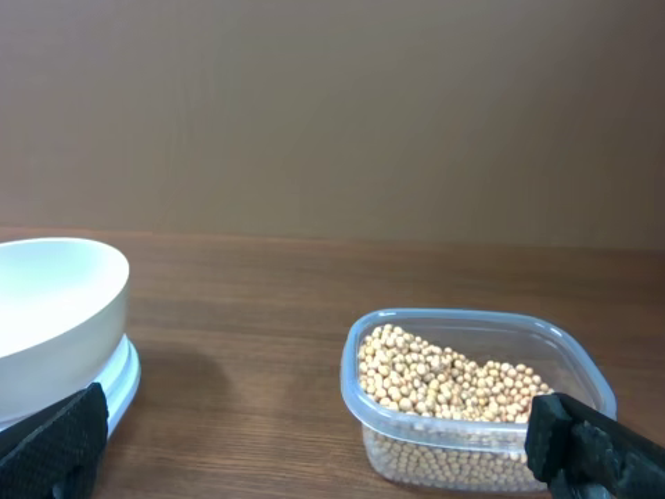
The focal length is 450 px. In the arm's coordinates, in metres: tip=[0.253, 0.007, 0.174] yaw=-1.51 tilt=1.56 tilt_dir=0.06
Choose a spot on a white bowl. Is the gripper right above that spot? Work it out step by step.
White bowl: pixel (7, 312)
Where the gripper would land: below the picture
Offset right in the picture ≈ -0.257 m
Offset up in the picture ≈ 0.234 m
Picture right, in the arm's axes = (cos(yaw), sin(yaw)) = (cos(-1.51), sin(-1.51)) = (0.061, -0.998)
Picture up, in the arm's axes = (-sin(yaw), cos(yaw)) = (0.998, 0.061)
Move = offset right · picture right + offset up · picture up = -0.257 · (0.061, -0.998) + 0.234 · (0.998, 0.061) = (0.218, 0.271) m
Goal = tip + move = (0.253, 0.007) + (0.218, 0.271) = (0.471, 0.278) m
Distance to move = √(0.218² + 0.271²) = 0.348 m
Lined up (within 0.02 m)? 0.348 ≥ 0.02, so no
